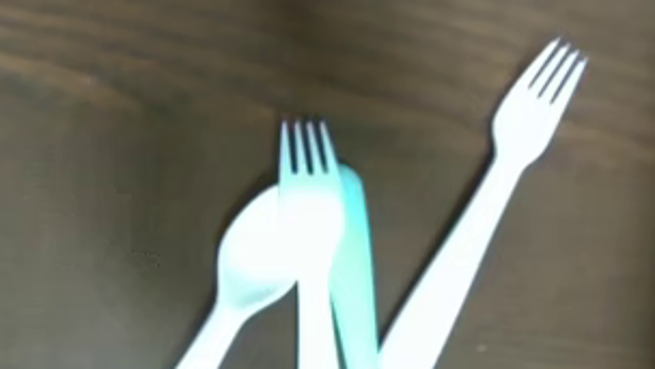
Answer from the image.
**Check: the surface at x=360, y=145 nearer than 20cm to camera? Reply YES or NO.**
NO

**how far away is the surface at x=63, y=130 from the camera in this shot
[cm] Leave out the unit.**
27.8

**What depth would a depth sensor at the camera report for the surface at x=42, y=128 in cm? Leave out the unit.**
27.6

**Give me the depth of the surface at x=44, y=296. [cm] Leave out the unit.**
26.2

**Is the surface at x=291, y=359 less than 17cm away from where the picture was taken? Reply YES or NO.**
NO

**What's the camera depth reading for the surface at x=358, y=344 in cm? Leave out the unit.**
27.4

